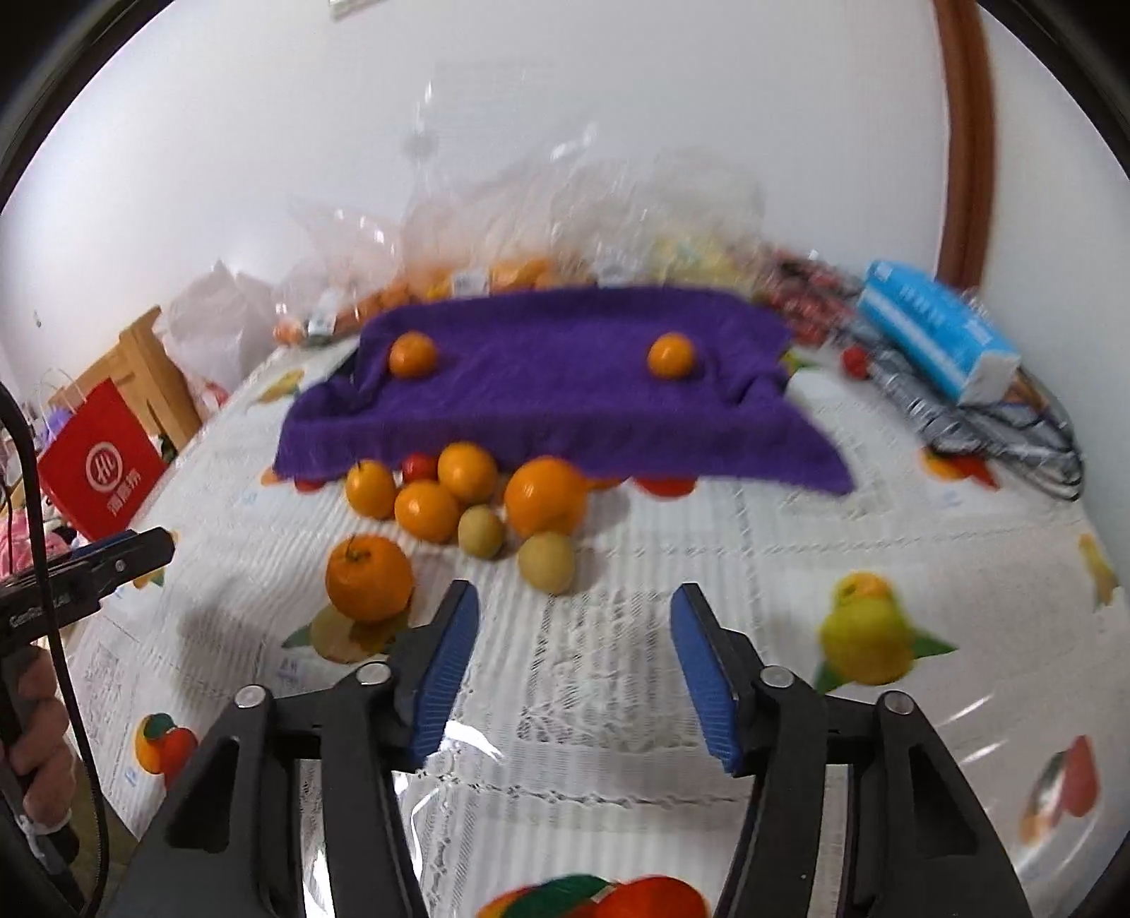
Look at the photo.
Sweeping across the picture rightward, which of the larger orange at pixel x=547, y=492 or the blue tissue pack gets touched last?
the blue tissue pack
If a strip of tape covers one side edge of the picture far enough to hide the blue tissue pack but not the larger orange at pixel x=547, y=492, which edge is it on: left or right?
right
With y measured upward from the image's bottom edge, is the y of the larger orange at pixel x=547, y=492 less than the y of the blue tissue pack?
yes
